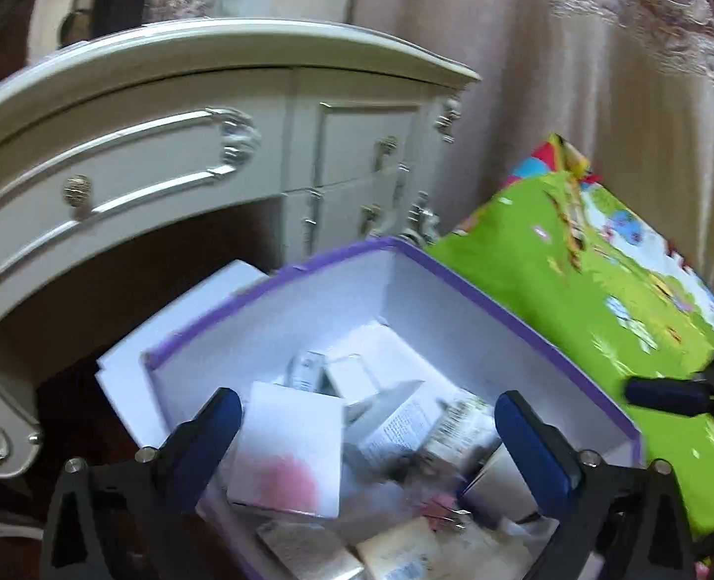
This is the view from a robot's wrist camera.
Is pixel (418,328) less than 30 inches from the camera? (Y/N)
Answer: Y
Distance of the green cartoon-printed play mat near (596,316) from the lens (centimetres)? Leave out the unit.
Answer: 25.6
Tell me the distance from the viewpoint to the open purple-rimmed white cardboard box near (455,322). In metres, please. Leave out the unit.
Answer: 0.275
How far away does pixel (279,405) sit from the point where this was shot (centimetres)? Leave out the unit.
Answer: 19.3
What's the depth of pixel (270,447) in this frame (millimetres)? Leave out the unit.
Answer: 169
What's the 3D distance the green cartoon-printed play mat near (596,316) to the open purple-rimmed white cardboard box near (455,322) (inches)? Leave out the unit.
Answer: 6.6
